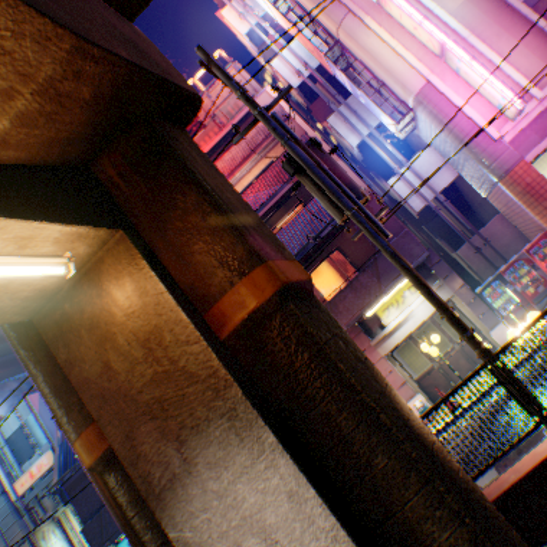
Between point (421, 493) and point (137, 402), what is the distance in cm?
296

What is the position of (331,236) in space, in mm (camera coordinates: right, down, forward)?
(2390, -1575, 18379)

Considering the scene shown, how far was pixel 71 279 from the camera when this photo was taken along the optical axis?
5424 mm

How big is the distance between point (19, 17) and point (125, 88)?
1.64m

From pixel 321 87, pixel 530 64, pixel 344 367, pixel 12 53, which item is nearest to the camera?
pixel 12 53

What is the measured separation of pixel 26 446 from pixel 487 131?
2629 cm

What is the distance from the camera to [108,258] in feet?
17.3

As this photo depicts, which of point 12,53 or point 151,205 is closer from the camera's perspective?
point 12,53

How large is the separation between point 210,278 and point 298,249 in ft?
41.5

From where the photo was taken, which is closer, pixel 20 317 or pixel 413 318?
pixel 20 317

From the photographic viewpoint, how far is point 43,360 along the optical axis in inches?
237

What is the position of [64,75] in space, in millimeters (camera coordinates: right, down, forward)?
(-1771, -1699, 3841)

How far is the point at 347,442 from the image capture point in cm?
483

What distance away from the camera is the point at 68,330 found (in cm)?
547

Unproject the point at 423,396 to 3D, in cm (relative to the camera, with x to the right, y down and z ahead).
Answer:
(551, 432, 1718)

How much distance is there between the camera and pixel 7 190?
4131 mm

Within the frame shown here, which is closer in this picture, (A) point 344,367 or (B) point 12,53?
(B) point 12,53

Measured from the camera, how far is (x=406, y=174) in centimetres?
2165

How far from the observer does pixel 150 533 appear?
5.63 m

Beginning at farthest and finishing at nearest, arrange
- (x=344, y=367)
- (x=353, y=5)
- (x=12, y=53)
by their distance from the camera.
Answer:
(x=353, y=5)
(x=344, y=367)
(x=12, y=53)

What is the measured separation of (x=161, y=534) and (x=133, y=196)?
373cm

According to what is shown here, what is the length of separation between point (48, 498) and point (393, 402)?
82.3 ft

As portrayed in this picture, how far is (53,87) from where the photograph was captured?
3.88m
